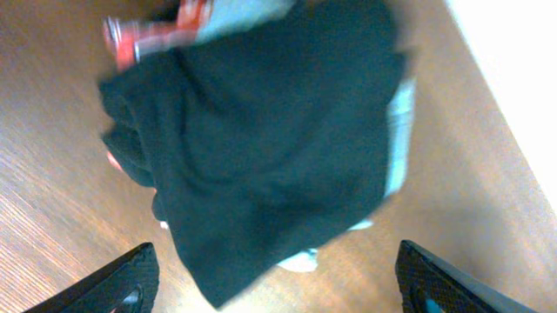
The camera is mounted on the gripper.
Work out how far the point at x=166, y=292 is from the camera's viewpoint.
30.6 cm.
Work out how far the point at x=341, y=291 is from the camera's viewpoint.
39.7 cm.
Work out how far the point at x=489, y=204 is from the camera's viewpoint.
52.6 cm.
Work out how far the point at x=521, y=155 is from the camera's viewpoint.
56.5 cm.
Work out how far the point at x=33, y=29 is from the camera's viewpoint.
25.6 cm.
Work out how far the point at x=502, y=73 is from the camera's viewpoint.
49.7 cm.
